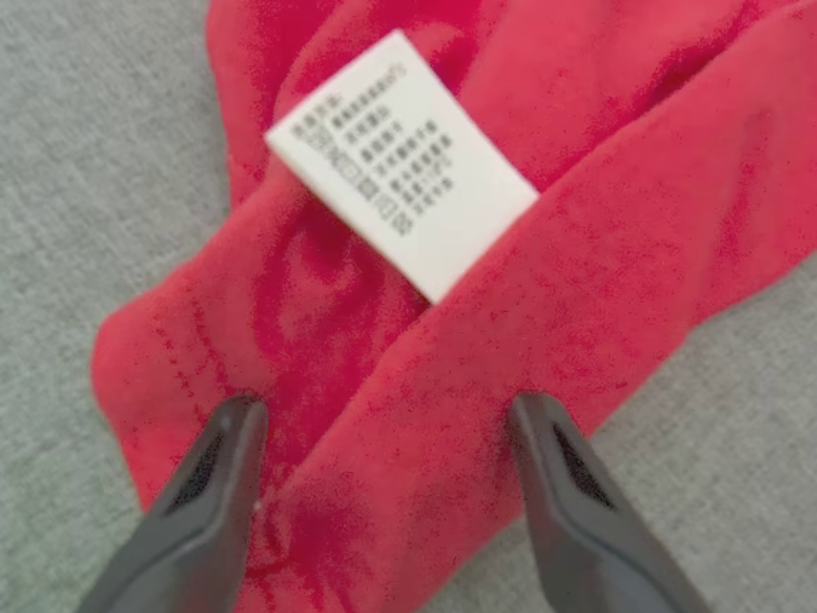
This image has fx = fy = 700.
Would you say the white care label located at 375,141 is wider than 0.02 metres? Yes.
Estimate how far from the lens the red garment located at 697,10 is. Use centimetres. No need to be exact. 15 centimetres.
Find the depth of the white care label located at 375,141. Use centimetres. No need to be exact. 10 centimetres.
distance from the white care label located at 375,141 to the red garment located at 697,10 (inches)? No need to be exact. 4 inches.
